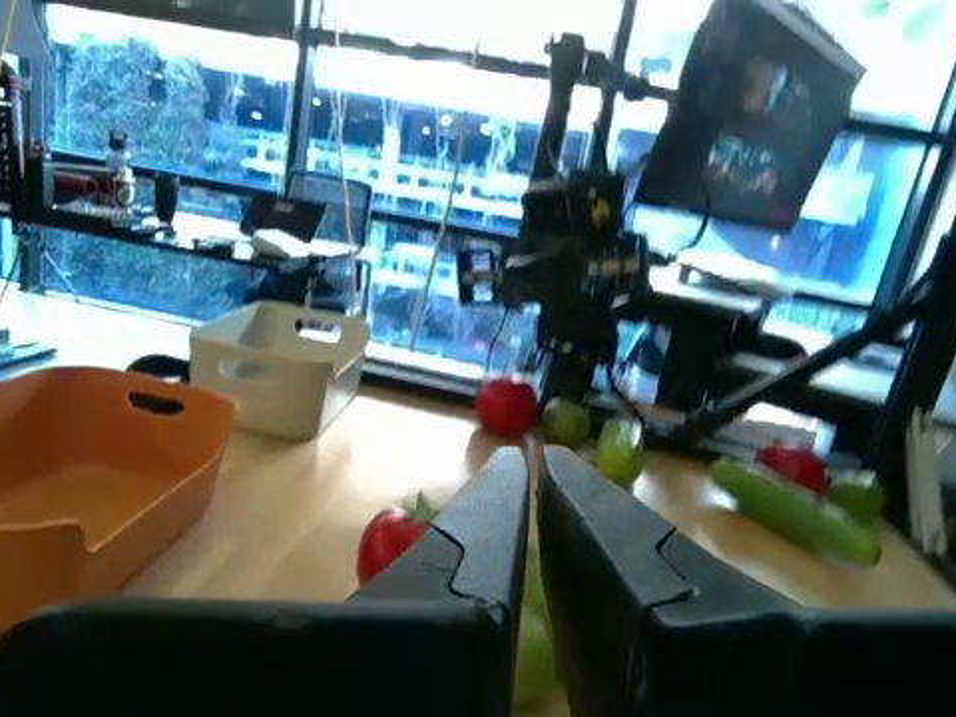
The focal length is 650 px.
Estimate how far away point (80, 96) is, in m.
3.122
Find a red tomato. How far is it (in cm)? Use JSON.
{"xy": [506, 407], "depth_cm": 69.9}
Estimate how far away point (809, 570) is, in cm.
52.9
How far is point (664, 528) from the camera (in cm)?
7.4
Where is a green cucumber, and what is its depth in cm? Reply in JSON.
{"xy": [781, 506], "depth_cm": 57.4}
